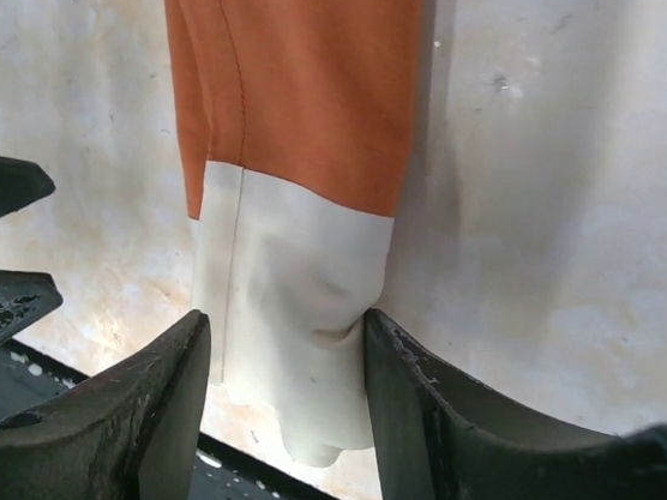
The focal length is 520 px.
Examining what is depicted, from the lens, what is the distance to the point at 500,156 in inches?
5.36

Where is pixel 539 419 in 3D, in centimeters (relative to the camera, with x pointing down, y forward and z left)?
(2.5, 7.9, -3.0)

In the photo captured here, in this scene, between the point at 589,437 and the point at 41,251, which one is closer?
the point at 589,437

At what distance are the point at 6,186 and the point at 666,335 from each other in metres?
0.210

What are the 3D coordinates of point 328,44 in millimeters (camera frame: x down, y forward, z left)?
(-51, 130, 2)

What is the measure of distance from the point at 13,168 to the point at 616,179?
0.187 meters

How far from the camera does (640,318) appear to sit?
0.436ft

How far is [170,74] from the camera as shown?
0.581 feet

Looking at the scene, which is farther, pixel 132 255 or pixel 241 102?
pixel 132 255

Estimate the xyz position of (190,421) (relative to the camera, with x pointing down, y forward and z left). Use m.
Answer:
(0.038, 0.113, 0.032)

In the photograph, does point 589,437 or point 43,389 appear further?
point 43,389

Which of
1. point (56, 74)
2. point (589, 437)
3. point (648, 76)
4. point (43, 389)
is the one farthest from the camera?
point (43, 389)

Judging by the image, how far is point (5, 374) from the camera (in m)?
0.298

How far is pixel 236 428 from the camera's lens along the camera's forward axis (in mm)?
217

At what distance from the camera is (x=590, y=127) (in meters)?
0.125

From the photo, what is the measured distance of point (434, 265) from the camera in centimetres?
15.4

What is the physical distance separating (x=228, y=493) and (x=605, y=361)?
169mm

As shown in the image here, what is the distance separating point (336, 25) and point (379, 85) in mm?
18

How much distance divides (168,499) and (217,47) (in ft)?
0.385

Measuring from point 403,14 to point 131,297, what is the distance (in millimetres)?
164

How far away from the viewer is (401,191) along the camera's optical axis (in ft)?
0.498

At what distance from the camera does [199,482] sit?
237 millimetres

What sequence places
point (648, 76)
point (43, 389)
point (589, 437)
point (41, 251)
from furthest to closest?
1. point (43, 389)
2. point (41, 251)
3. point (648, 76)
4. point (589, 437)
